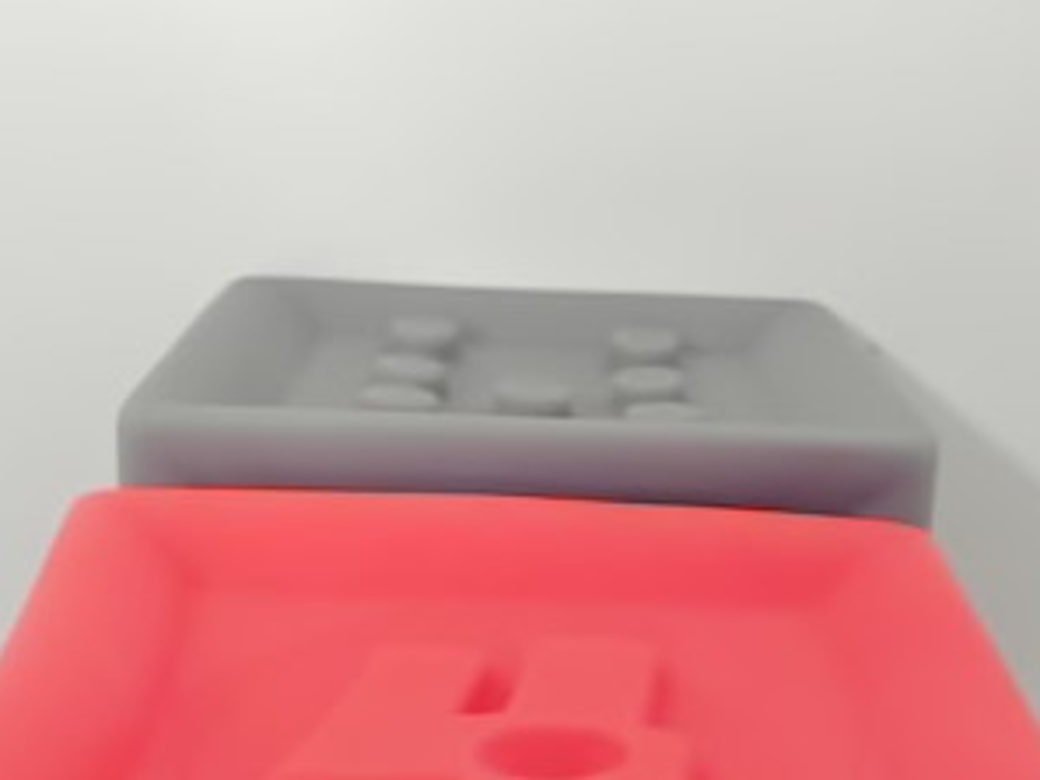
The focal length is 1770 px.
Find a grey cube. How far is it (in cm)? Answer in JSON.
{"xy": [302, 379], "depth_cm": 13.4}
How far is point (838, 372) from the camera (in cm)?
14.3
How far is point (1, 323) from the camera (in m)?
0.17
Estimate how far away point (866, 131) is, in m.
0.16
